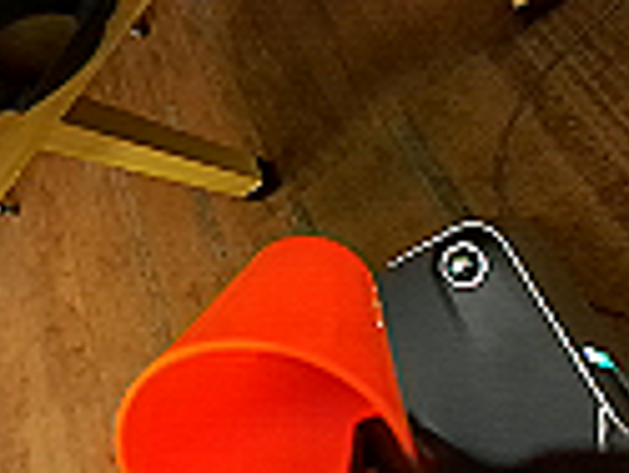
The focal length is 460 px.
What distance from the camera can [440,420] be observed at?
0.544 m

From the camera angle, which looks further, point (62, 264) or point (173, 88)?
point (62, 264)

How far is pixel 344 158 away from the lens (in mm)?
1043

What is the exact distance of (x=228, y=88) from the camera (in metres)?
1.317

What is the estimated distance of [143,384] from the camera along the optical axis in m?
0.145

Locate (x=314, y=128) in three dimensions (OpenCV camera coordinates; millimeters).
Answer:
(1, -264, 1106)

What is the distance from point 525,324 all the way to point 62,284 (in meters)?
1.801

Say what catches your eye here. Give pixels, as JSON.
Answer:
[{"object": "orange bowl", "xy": [264, 364]}]

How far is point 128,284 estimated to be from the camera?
1.528 meters

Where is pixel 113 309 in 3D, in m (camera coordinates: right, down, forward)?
(-0.688, 0.251, 1.569)

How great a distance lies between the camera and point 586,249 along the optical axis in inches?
29.42

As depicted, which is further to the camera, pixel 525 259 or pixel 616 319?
pixel 616 319

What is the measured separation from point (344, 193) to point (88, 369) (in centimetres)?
120.6

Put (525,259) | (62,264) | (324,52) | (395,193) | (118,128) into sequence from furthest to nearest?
(62,264) → (324,52) → (395,193) → (118,128) → (525,259)

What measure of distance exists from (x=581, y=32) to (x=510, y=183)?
0.278 m

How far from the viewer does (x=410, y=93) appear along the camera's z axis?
961 millimetres

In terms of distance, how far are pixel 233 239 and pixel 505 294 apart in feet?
2.767

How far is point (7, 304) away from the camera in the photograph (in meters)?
2.120
